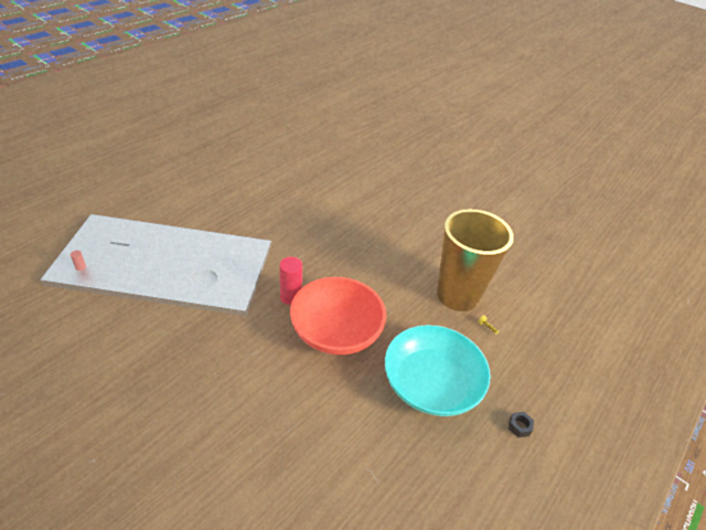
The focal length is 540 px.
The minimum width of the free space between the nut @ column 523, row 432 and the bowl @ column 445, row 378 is 3.0 centimeters.
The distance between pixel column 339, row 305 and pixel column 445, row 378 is 13.2 centimeters.
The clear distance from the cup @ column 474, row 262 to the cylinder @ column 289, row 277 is 14.3 centimeters.
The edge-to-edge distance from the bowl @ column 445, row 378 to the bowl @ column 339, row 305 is 1.4 centimeters.
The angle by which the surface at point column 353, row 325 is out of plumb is 89°.
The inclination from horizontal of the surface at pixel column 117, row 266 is 0°.
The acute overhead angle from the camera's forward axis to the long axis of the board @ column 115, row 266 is 88°.
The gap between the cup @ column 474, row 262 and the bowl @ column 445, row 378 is 4.8 centimeters.
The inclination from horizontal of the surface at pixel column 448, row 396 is 0°.
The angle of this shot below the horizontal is 44°.
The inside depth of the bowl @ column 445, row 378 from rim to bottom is 2.0 centimeters.
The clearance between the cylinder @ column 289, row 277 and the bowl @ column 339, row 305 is 0.7 centimeters.
